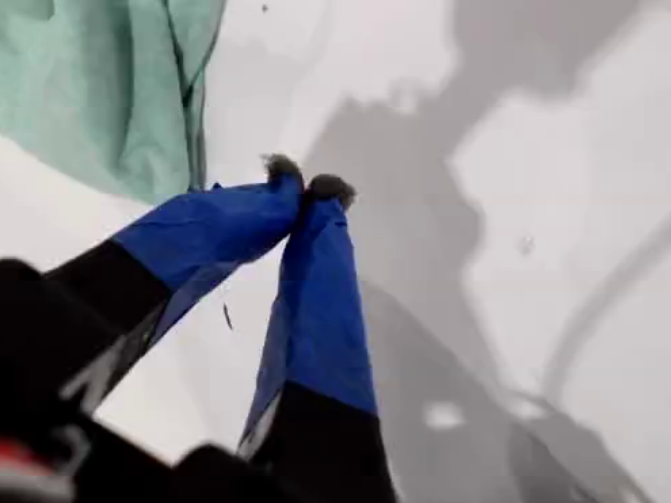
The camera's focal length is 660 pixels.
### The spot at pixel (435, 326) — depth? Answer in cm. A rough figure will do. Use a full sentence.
From the viewpoint of this photo, the spot at pixel (435, 326) is 27 cm away.

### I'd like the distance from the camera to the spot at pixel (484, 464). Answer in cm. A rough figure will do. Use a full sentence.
From the lens, the spot at pixel (484, 464) is about 27 cm away.

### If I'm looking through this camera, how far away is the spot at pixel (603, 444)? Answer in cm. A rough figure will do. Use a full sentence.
The photo places the spot at pixel (603, 444) at a depth of 25 cm.

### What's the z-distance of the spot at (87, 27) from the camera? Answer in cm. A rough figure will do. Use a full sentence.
Looking through the camera, the spot at (87, 27) is about 30 cm away.

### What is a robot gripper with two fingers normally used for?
It is used for grasping and moving objects.

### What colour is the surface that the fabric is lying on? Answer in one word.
White

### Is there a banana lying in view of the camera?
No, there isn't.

